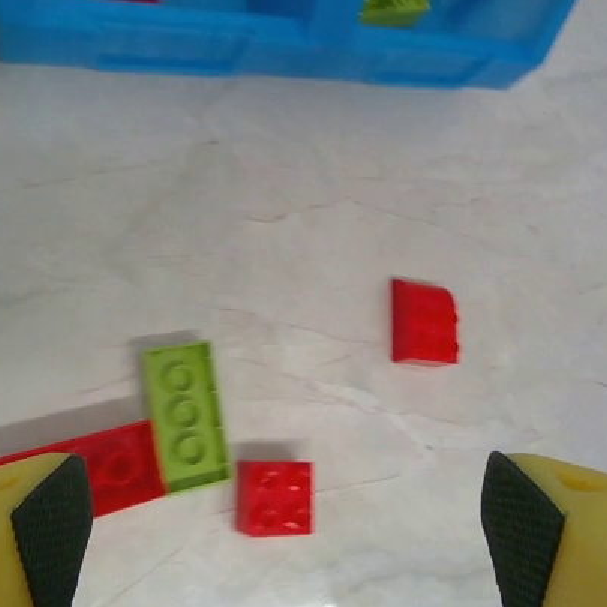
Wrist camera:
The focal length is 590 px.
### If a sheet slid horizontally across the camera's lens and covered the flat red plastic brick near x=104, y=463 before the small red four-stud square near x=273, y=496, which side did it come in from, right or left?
Left

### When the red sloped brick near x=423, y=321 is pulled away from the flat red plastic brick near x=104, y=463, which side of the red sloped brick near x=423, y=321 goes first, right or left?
Right

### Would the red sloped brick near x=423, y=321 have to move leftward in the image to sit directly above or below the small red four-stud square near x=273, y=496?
Yes

